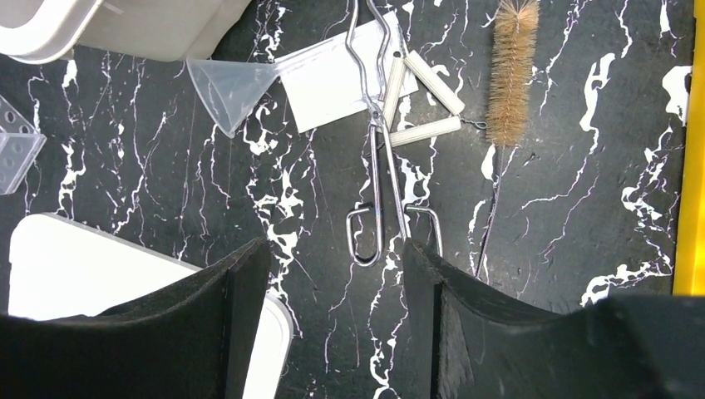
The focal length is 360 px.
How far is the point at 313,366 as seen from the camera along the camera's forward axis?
0.322 metres

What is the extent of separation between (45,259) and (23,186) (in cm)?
7.6

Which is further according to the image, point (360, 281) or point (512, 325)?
point (360, 281)

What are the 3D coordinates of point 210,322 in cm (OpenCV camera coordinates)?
(-3.4, 2.9, 8.7)

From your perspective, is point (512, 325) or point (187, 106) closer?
point (512, 325)

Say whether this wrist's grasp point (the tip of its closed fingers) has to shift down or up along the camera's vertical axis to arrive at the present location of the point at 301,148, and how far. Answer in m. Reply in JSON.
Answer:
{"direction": "up", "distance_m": 0.062}

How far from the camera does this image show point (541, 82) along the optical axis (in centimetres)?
25.2

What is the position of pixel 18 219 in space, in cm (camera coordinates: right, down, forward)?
(-33.6, 1.7, 35.9)

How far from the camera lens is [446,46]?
26.0 cm

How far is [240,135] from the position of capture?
30.0cm

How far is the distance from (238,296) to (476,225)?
0.697 feet

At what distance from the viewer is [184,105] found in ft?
1.002

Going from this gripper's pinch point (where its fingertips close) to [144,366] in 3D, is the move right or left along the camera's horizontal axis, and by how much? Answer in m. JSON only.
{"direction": "left", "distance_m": 0.027}

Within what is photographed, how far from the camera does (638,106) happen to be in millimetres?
243

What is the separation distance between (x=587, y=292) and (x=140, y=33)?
348 mm

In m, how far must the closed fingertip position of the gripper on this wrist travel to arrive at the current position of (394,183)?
0.141

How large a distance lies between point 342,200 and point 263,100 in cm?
10.4

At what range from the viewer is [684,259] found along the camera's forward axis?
0.806 ft

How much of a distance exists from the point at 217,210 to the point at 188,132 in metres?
0.071

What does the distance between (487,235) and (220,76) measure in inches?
9.38

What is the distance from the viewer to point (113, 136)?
0.323m

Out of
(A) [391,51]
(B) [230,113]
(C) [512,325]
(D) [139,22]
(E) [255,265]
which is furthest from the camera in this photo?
(B) [230,113]

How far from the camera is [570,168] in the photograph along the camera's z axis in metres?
0.257

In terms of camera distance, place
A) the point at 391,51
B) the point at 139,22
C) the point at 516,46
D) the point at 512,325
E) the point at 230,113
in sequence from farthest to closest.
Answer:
the point at 230,113
the point at 391,51
the point at 516,46
the point at 139,22
the point at 512,325

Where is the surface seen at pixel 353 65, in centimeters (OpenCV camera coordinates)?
(0.0, -10.4, 27.1)

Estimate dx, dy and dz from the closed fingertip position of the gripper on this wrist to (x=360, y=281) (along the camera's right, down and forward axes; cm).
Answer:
(1.4, 4.8, 15.2)
